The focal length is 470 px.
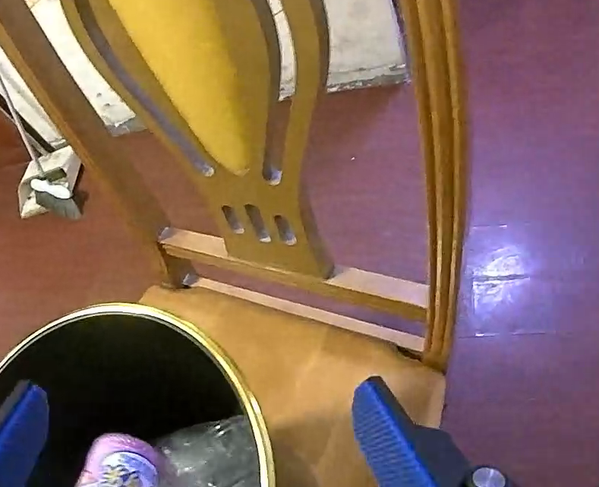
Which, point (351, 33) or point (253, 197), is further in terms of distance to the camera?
point (351, 33)

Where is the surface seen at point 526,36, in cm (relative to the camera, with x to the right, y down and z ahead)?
(73.8, -63.4, 122.9)

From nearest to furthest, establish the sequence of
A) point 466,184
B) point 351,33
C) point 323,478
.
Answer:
1. point 466,184
2. point 323,478
3. point 351,33

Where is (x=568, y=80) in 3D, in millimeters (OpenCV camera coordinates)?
(781, -452, 1100)

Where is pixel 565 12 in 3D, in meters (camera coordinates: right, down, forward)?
(0.934, -0.758, 1.238)

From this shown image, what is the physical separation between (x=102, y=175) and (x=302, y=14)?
333mm

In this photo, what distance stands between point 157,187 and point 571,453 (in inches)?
50.18

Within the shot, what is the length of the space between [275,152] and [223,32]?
11.8 centimetres

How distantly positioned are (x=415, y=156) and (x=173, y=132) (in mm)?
859

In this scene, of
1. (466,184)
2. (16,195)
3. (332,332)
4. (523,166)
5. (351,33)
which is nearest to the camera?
(466,184)

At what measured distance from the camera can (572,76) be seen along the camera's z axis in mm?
1104

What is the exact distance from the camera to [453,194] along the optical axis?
11.44 inches

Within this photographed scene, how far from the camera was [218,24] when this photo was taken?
285mm

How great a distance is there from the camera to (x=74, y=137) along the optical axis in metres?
0.444

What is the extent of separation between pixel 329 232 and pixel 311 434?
684mm

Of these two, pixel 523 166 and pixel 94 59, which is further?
pixel 523 166

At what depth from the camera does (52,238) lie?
140.4 centimetres

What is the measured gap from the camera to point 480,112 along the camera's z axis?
113.5 cm

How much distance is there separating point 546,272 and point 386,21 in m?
0.727

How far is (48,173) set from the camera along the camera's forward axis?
4.882ft

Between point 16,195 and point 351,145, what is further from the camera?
point 16,195

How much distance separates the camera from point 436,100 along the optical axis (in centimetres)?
23.8

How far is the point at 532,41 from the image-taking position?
47.69 inches
